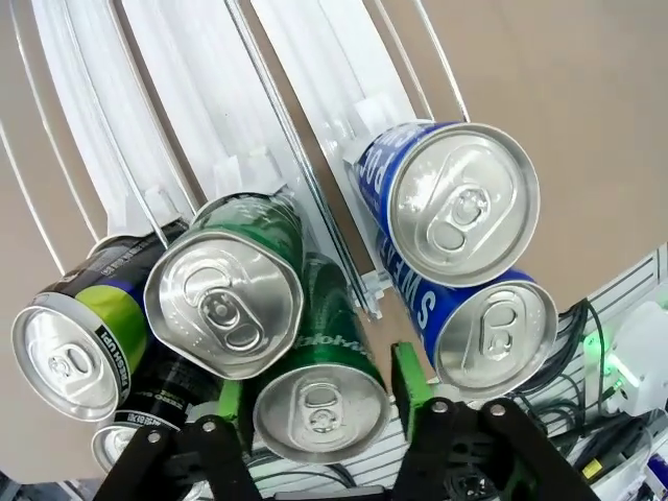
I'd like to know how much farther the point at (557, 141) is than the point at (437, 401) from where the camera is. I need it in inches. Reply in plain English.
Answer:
The additional distance from the camera to the point at (557, 141), beyond the point at (437, 401), is 5.4 in.
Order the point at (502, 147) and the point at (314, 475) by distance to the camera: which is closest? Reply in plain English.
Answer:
Between the point at (502, 147) and the point at (314, 475), the one that comes first in depth is the point at (502, 147).
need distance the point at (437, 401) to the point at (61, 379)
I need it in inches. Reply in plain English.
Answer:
Measured in 3D, the distance from the point at (437, 401) to the point at (61, 379) is 5.5 in.
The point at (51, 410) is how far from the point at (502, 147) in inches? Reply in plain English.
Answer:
The point at (51, 410) lies at a distance from the point at (502, 147) of about 17.4 in.
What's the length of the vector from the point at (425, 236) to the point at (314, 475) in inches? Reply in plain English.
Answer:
The direct distance between the point at (425, 236) and the point at (314, 475) works out to 21.0 in.
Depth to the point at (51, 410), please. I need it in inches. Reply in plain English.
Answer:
The camera is separated from the point at (51, 410) by 11.6 in.
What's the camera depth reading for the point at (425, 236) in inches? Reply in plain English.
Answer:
From where the picture was taken, the point at (425, 236) is about 4.4 in away.
